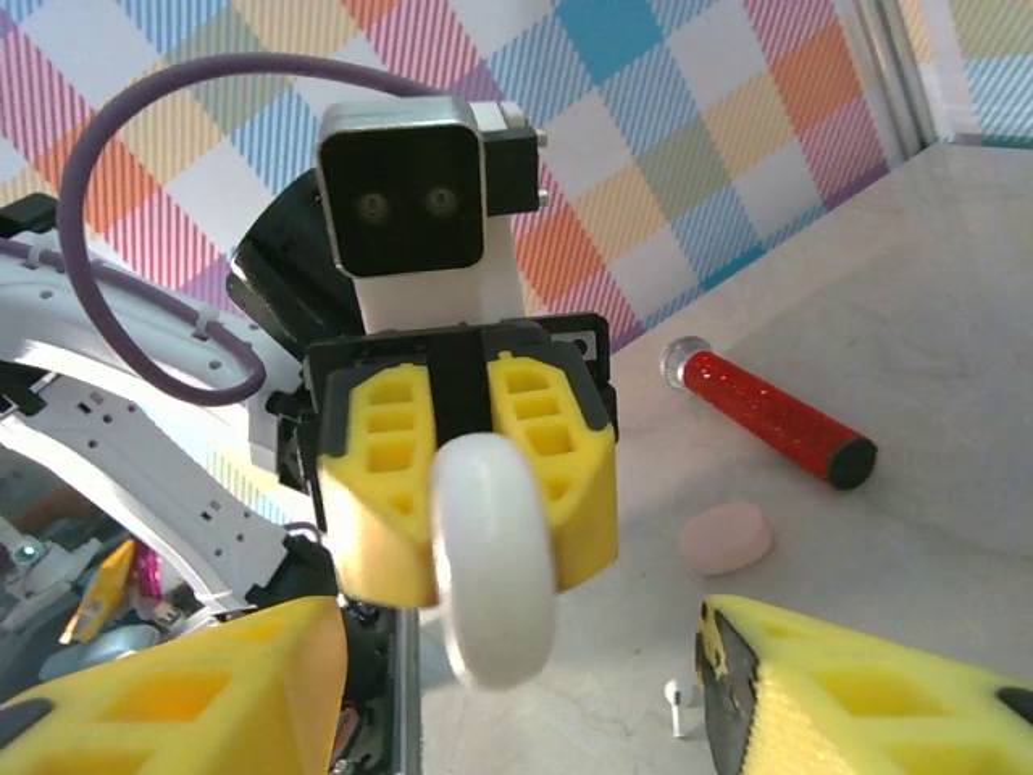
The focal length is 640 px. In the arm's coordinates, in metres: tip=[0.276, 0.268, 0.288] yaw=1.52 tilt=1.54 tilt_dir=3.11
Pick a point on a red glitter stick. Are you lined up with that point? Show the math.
Red glitter stick: pixel (767, 412)
Going straight down, the gripper lands: below the image
Offset right in the image ≈ 0.075 m
Offset up in the image ≈ 0.333 m
Image right, in the arm's axes = (cos(yaw), sin(yaw)) = (cos(1.52), sin(1.52)) = (0.051, 0.999)
Image up, in the arm's axes = (-sin(yaw), cos(yaw)) = (-0.999, 0.051)
Move = offset right · image right + offset up · image up = 0.075 · (0.051, 0.999) + 0.333 · (-0.999, 0.051) = (-0.329, 0.092) m
Target = tip + move = (0.276, 0.268) + (-0.329, 0.092) = (-0.053, 0.360) m
Distance to move = √((-0.329)² + 0.092²) = 0.342 m
Lined up (within 0.02 m)? 0.342 ≥ 0.02, so no
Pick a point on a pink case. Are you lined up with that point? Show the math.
Pink case: pixel (727, 536)
Going straight down, the gripper lands: below the image
Offset right in the image ≈ 0.011 m
Offset up in the image ≈ 0.253 m
Image right, in the arm's axes = (cos(yaw), sin(yaw)) = (cos(1.52), sin(1.52)) = (0.051, 0.999)
Image up, in the arm's axes = (-sin(yaw), cos(yaw)) = (-0.999, 0.051)
Move = offset right · image right + offset up · image up = 0.011 · (0.051, 0.999) + 0.253 · (-0.999, 0.051) = (-0.252, 0.024) m
Target = tip + move = (0.276, 0.268) + (-0.252, 0.024) = (0.024, 0.292) m
Distance to move = √((-0.252)² + 0.024²) = 0.253 m
Lined up (within 0.02 m)? 0.253 ≥ 0.02, so no
